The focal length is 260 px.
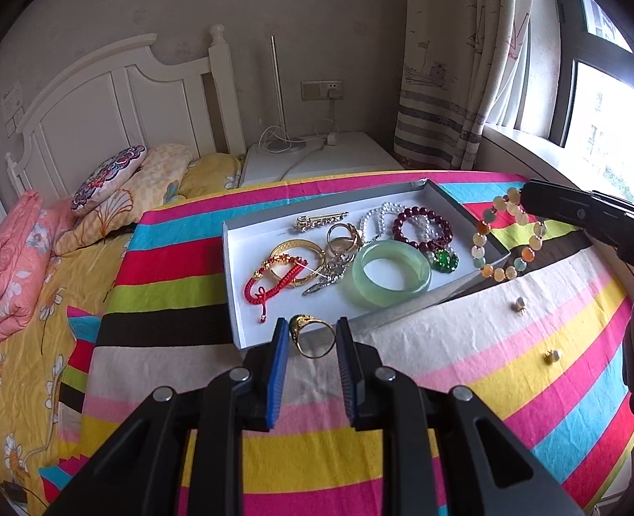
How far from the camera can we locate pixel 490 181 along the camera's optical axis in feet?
1.349

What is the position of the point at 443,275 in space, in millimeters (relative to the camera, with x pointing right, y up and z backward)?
(136, -18, -250)

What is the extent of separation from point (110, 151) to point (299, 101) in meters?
0.900

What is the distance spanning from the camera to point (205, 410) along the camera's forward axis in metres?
0.060

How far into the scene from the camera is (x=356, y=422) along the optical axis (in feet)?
0.218

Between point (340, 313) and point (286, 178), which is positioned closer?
point (340, 313)

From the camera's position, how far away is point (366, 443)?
0.144 metres

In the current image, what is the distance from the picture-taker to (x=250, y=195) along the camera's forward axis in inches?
15.19

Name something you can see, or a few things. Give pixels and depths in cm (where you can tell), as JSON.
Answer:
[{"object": "dark red bead bracelet", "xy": [423, 229]}, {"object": "folded pink quilt", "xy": [11, 260]}, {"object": "shallow grey box", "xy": [230, 289], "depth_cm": 21.1}, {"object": "green jade bangle", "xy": [391, 276]}, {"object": "gold ring", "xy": [312, 336]}]

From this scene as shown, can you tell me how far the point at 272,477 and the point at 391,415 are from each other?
13.8 centimetres

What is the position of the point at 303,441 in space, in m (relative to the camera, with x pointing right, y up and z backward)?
(-0.009, -0.131, -0.149)

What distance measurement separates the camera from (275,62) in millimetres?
728

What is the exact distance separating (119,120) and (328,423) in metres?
1.268

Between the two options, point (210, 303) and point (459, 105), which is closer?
point (210, 303)

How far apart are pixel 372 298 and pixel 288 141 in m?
0.893

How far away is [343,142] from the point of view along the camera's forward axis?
937mm

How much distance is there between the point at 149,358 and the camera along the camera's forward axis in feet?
0.637
